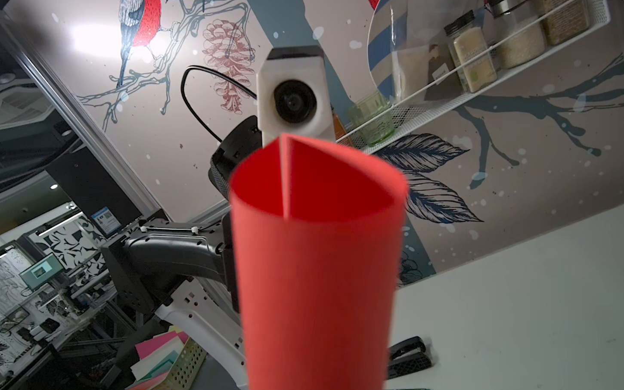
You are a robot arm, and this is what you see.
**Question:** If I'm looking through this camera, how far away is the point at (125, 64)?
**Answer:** I'd say 66.5 cm.

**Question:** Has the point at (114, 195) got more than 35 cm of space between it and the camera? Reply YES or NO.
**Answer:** YES

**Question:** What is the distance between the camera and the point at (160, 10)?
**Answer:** Somewhere near 62.1 cm.

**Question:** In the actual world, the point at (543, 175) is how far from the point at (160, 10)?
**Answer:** I'd say 86.2 cm.

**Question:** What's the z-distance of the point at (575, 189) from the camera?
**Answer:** Roughly 61.9 cm from the viewpoint.

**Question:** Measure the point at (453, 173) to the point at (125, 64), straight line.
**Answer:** Somewhere around 76.5 cm.

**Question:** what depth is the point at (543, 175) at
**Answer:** It's roughly 62.1 cm from the lens.

